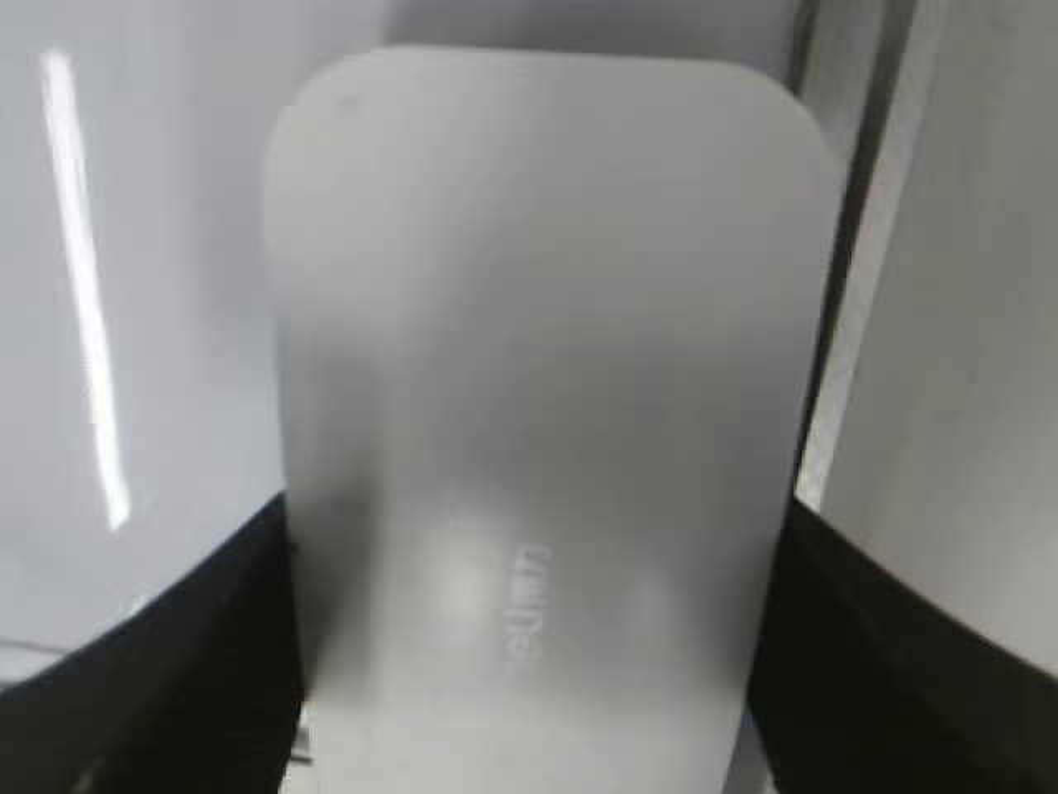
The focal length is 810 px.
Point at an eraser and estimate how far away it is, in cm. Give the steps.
Location: (546, 331)
Opposite edges: (283, 420), (797, 420)
Apparent size = 797 - 283 = 514 px
Actual size ≈ 6.0 cm
Distance from the camera = focal length * actual size / apparent size = 810 * 6.0 / 514 = 9.5 cm
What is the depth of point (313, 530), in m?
0.10
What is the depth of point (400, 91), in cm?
8.3
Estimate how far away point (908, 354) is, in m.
0.13
